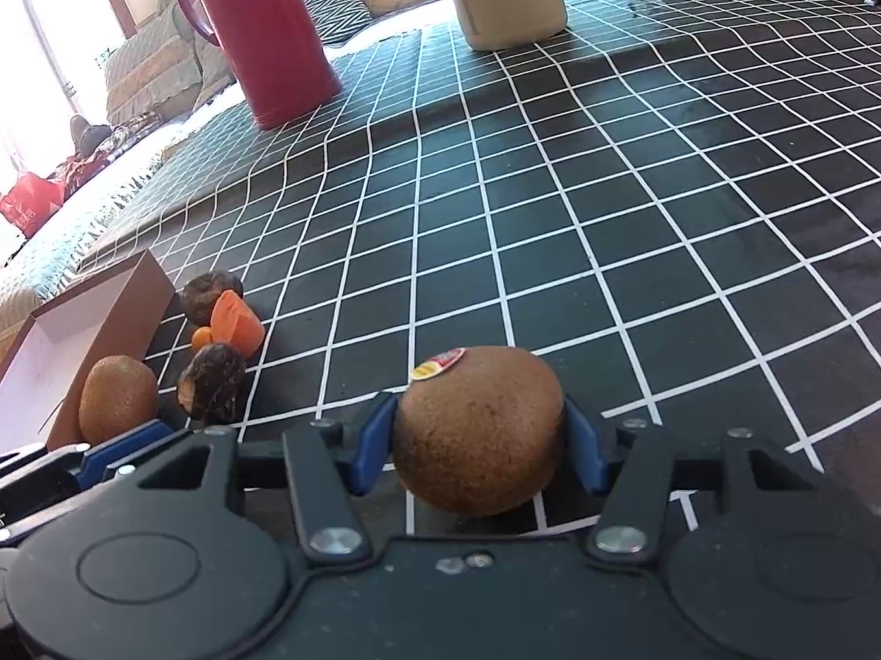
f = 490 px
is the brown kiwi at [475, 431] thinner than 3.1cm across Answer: Nope.
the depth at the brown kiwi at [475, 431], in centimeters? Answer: 11.2cm.
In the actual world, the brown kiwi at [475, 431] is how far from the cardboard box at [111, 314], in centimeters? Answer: 30.0cm.
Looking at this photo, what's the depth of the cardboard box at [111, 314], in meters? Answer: 0.265m.
